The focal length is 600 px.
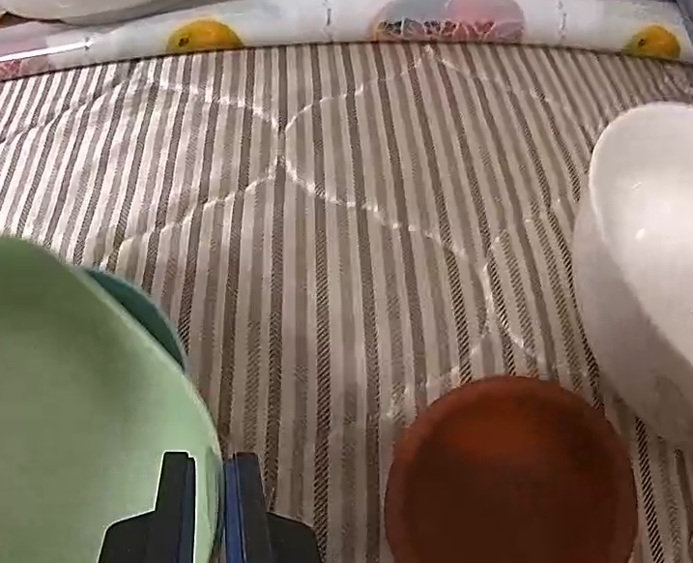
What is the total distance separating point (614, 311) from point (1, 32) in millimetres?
347

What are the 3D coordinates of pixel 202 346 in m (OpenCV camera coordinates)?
(-0.048, 0.022, 0.196)

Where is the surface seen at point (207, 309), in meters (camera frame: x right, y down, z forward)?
(-0.048, 0.010, 0.204)

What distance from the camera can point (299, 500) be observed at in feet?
0.55

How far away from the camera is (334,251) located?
0.22 metres

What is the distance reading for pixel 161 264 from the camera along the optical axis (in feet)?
0.70

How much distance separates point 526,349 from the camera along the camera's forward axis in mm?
199

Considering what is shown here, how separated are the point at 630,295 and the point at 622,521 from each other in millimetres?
59

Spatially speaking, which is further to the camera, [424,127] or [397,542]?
[424,127]

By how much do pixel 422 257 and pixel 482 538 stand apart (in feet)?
0.33

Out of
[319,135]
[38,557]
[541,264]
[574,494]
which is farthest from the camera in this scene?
[319,135]

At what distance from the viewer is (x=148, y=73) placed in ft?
0.92

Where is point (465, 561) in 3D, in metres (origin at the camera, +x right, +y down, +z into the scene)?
(0.036, 0.076, 0.152)

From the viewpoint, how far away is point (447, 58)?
287mm

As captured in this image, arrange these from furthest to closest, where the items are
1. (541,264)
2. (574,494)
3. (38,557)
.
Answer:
(541,264), (574,494), (38,557)

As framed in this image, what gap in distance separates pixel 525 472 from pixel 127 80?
10.00 inches

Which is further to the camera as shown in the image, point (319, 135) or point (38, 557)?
point (319, 135)

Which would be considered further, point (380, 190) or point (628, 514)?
point (380, 190)

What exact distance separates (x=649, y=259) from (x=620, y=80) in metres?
0.13

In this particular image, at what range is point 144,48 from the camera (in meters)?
0.27

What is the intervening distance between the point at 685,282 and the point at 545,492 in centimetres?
10.6

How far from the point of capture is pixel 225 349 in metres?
0.20

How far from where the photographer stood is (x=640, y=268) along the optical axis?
203 mm
